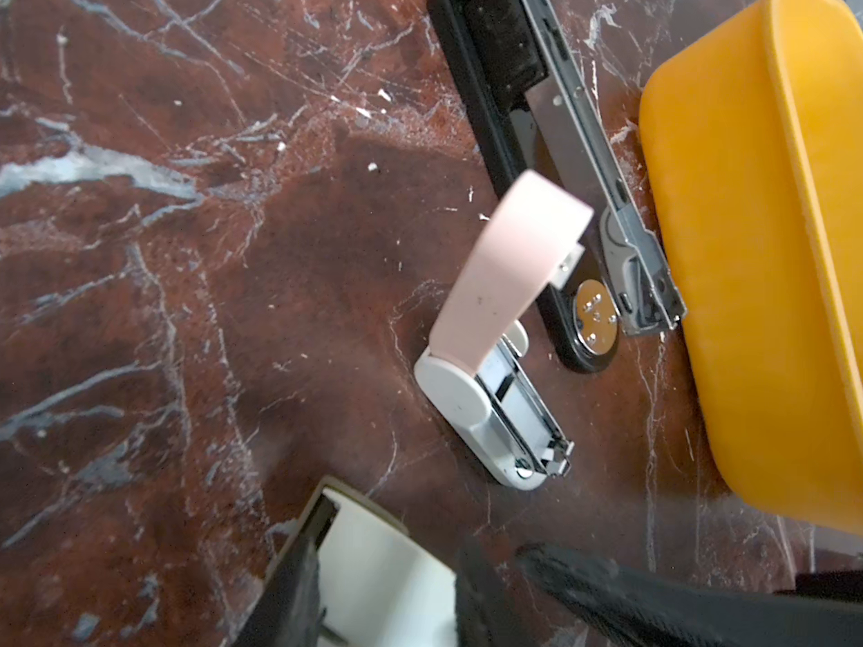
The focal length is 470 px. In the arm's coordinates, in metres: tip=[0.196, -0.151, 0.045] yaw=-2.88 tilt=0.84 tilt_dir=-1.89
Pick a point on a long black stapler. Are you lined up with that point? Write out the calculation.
Long black stapler: at (528, 101)
Where the gripper would land if it went straight down: (359, 553)
Offset right in the picture ≈ 0.072 m
Offset up in the picture ≈ 0.131 m
Picture right, in the arm's axes = (cos(yaw), sin(yaw)) = (cos(-2.88), sin(-2.88)) = (-0.966, -0.259)
Picture up, in the arm's axes = (-sin(yaw), cos(yaw)) = (0.259, -0.966)
Move = offset right × picture right + offset up × picture up = 0.072 × (-0.966, -0.259) + 0.131 × (0.259, -0.966) = (-0.036, -0.145) m
New position = tip + move = (0.196, -0.151) + (-0.036, -0.145) = (0.160, -0.296) m
Distance to move = √((-0.036)² + (-0.145)²) = 0.149 m
Lined up (within 0.02 m)? 0.149 ≥ 0.02, so no
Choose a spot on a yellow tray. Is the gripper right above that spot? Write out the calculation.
Yellow tray: at (823, 372)
Where the gripper would land if it went straight down: (359, 553)
Offset right in the picture ≈ 0.188 m
Offset up in the picture ≈ 0.040 m
Picture right, in the arm's axes = (cos(yaw), sin(yaw)) = (cos(-2.88), sin(-2.88)) = (-0.966, -0.259)
Picture up, in the arm's axes = (-sin(yaw), cos(yaw)) = (0.259, -0.966)
Move = offset right × picture right + offset up × picture up = 0.188 × (-0.966, -0.259) + 0.040 × (0.259, -0.966) = (-0.171, -0.087) m
New position = tip + move = (0.196, -0.151) + (-0.171, -0.087) = (0.025, -0.238) m
Distance to move = √((-0.171)² + (-0.087)²) = 0.192 m
Lined up (within 0.02 m)? 0.192 ≥ 0.02, so no
